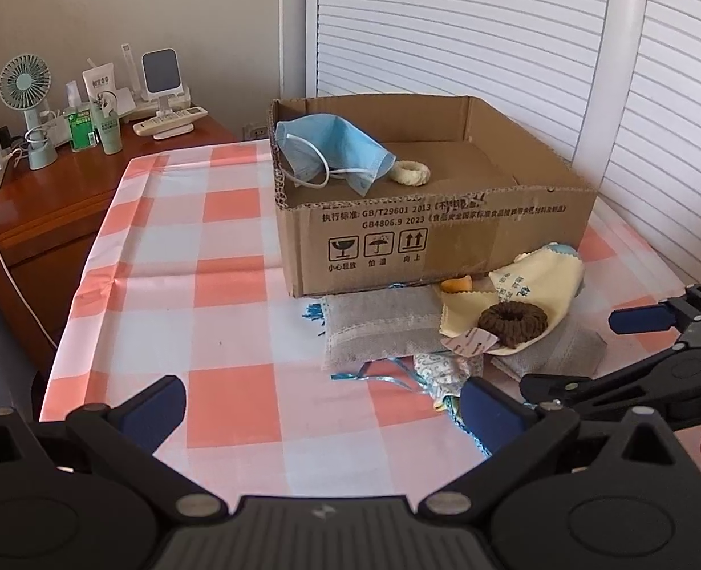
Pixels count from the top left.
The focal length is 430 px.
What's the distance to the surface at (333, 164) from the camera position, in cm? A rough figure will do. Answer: ~41 centimetres
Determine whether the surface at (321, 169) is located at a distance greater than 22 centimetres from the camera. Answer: yes
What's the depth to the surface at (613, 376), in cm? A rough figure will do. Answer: ~17 centimetres
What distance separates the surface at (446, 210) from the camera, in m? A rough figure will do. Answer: ~0.28 metres
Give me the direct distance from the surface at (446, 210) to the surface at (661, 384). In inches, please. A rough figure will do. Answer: ~7 inches
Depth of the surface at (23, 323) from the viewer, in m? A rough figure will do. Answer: ~0.52 metres
